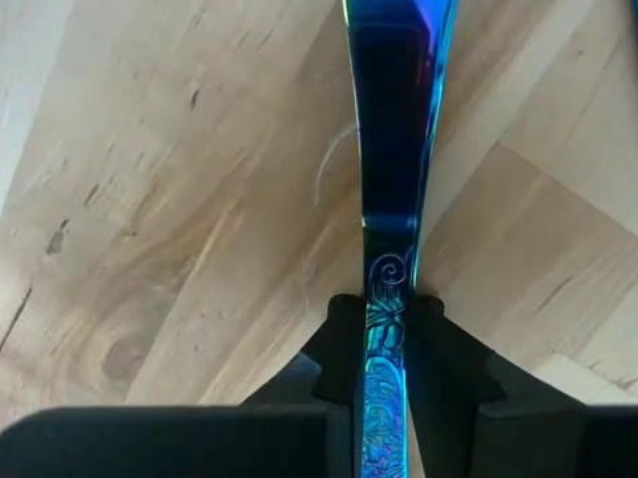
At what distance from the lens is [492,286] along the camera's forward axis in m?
0.102

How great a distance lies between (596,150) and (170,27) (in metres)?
0.092

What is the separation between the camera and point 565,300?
4.05 inches

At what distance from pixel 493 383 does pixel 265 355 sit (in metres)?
0.066

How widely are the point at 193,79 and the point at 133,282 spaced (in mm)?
51

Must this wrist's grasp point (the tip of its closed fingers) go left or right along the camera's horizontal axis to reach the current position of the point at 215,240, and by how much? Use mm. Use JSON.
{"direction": "left", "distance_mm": 41}

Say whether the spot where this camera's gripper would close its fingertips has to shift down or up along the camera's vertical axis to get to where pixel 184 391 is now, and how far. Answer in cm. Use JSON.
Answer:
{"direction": "down", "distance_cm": 2.1}

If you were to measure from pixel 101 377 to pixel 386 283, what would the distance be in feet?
0.266

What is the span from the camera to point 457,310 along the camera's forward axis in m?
0.105

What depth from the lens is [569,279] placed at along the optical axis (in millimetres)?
101

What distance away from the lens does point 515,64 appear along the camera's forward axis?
0.085 metres

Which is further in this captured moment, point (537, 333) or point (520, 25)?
point (537, 333)

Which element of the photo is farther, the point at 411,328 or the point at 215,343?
the point at 215,343

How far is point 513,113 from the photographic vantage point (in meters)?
0.088

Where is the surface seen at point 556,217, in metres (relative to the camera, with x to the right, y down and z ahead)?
(0.055, -0.005, 0.095)

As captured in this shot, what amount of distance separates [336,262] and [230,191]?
0.096ft

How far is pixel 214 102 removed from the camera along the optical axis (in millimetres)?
91

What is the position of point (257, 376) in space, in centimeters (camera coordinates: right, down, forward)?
(-1.6, 3.7, 11.6)

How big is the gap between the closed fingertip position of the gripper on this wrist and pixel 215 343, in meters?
0.044

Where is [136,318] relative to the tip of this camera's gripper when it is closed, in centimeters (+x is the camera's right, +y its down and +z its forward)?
(-6.3, 0.0, 0.3)

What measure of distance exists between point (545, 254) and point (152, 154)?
3.65 inches

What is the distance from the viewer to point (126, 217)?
0.101m

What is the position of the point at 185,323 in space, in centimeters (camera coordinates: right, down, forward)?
(-3.4, 2.1, 11.1)

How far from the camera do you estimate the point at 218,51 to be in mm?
87
